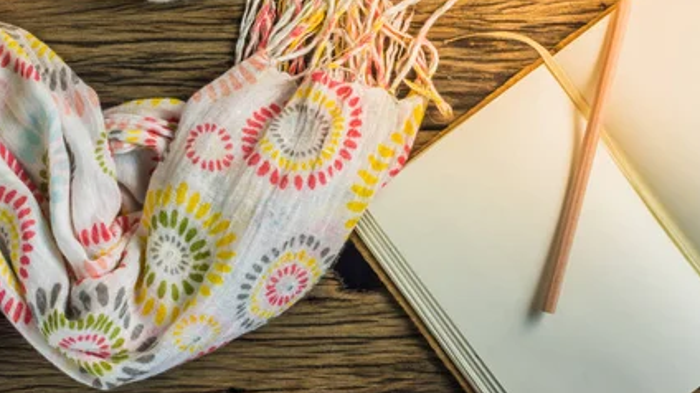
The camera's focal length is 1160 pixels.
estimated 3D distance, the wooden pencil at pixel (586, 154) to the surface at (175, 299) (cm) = 20.9
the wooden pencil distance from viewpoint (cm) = 55.2
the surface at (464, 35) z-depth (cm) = 57.7
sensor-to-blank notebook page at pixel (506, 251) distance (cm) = 56.1
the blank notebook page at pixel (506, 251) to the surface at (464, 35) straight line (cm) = 10.8
